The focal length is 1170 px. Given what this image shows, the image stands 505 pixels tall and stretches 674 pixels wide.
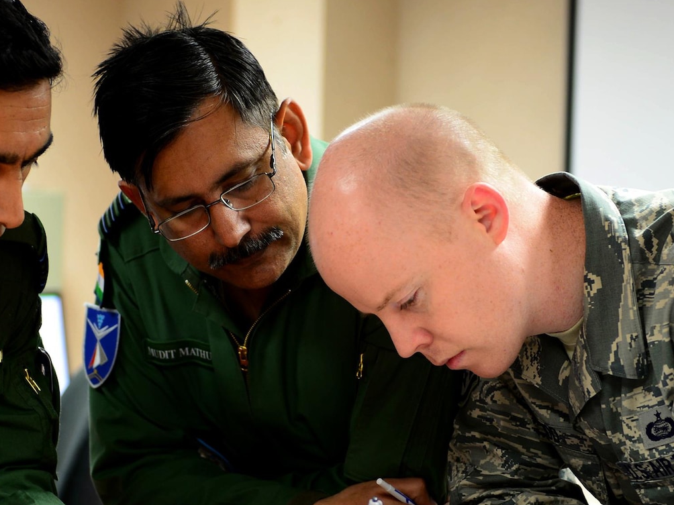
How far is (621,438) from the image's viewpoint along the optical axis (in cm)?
162

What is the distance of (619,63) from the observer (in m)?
4.42

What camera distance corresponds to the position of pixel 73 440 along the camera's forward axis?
10.6ft

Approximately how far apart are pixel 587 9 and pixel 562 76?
26cm

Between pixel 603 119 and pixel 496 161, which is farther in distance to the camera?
pixel 603 119

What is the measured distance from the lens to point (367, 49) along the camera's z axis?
474 cm

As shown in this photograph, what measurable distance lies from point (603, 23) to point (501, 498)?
3024mm

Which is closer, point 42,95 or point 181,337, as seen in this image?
point 42,95

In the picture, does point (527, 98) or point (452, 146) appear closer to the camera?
point (452, 146)

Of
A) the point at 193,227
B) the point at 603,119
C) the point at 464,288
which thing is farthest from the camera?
the point at 603,119

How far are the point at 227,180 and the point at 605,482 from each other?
30.8 inches

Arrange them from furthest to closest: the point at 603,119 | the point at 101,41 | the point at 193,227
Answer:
the point at 101,41 → the point at 603,119 → the point at 193,227

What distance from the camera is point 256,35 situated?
4617mm

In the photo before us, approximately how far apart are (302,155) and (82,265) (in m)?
3.15

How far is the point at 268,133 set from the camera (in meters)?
2.06

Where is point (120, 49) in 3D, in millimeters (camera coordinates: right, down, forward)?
(-398, -373, 2141)

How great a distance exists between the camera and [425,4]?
15.8 ft

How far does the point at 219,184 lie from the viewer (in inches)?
78.1

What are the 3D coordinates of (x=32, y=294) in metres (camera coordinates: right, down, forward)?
(-0.54, 0.07, 2.04)

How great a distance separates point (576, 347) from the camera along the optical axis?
5.39ft

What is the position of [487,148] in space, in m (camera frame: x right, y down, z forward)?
(0.21, -0.14, 1.64)

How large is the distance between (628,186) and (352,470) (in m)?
2.64

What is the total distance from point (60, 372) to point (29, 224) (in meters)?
2.95
